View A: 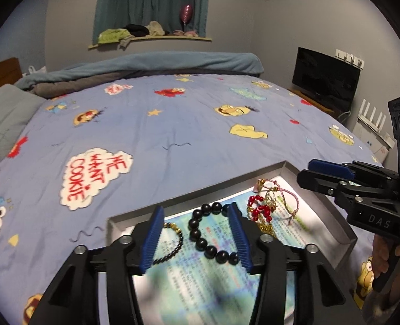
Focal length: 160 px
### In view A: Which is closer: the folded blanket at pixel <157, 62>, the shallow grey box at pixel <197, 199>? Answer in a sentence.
Of the two, the folded blanket at pixel <157, 62> and the shallow grey box at pixel <197, 199>, the one nearest the camera is the shallow grey box.

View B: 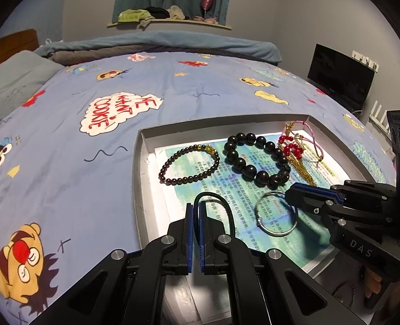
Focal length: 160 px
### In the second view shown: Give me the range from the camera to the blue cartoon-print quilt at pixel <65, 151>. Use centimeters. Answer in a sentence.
The distance from the camera to the blue cartoon-print quilt at pixel <65, 151> is 16.6 cm.

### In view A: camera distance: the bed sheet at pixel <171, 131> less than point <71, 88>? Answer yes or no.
Yes

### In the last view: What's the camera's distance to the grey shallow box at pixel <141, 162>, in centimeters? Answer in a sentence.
The image puts the grey shallow box at pixel <141, 162> at a depth of 15.3 cm.

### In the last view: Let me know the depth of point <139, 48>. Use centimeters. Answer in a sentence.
Measured from the camera, point <139, 48> is 74.8 cm away.

